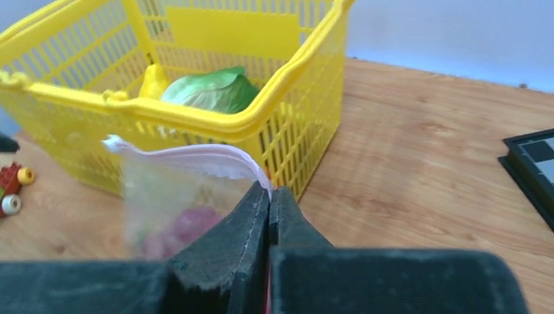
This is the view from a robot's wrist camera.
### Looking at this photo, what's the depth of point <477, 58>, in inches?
27.4 in

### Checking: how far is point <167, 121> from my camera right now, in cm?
36.4 cm

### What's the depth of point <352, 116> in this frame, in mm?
682 mm

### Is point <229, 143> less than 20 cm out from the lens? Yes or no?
No

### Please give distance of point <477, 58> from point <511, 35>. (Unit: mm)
67 mm

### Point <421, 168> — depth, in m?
0.575 m

